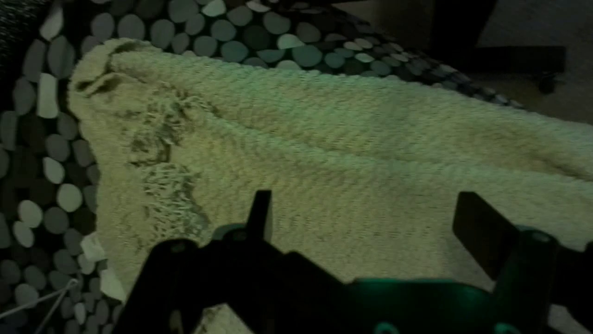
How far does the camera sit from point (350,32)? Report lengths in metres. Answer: The camera is 0.555 metres from point (350,32).
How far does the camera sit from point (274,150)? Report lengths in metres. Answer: The camera is 0.485 metres from point (274,150).
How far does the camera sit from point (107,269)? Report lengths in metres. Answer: The camera is 0.644 metres from point (107,269).
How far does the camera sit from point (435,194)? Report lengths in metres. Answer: The camera is 0.450 metres from point (435,194).
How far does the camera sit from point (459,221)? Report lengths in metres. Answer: The camera is 0.159 metres from point (459,221).
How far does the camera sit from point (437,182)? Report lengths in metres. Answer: The camera is 0.449 metres from point (437,182).
